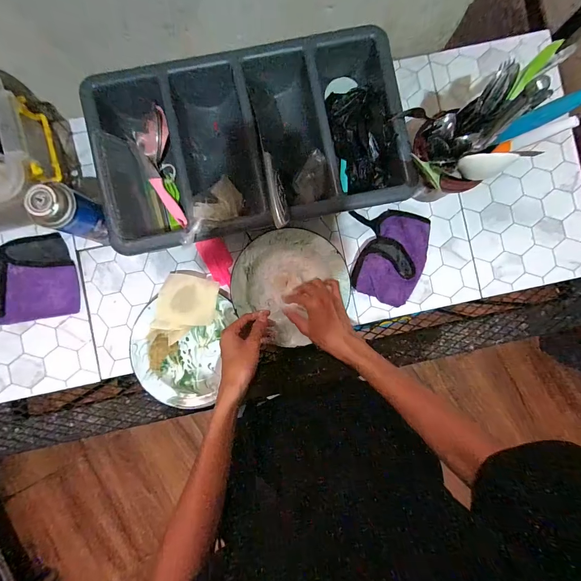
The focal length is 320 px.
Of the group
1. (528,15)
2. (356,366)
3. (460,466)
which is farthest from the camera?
(528,15)

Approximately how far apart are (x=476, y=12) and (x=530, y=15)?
220 millimetres

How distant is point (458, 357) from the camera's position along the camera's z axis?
0.634 metres

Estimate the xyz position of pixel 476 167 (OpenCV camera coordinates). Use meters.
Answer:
(0.267, -0.176, 0.459)

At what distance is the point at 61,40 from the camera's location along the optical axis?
44.6cm

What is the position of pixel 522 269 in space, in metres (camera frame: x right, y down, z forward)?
(0.463, -0.042, 0.637)

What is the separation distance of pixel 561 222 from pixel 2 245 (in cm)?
106.8

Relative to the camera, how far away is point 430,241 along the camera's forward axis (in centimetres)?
63.1

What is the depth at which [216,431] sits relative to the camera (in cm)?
41.7

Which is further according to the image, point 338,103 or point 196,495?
point 338,103

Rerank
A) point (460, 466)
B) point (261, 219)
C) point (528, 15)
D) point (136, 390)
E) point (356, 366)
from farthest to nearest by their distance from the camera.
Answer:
1. point (528, 15)
2. point (136, 390)
3. point (261, 219)
4. point (356, 366)
5. point (460, 466)

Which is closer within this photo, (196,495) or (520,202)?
(196,495)

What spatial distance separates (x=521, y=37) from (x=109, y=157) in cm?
81.4

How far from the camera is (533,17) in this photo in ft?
4.467

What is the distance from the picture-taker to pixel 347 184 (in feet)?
1.932

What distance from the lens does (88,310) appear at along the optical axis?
1.995 ft

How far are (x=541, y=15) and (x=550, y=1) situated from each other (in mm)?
57

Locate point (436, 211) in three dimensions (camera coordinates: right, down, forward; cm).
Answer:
(28.9, -15.6, 63.0)

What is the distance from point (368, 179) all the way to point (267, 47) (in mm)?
271

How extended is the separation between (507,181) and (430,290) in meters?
0.266

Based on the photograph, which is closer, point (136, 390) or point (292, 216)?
point (292, 216)

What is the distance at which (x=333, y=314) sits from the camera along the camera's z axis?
510 mm

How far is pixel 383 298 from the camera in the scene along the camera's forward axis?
23.61 inches
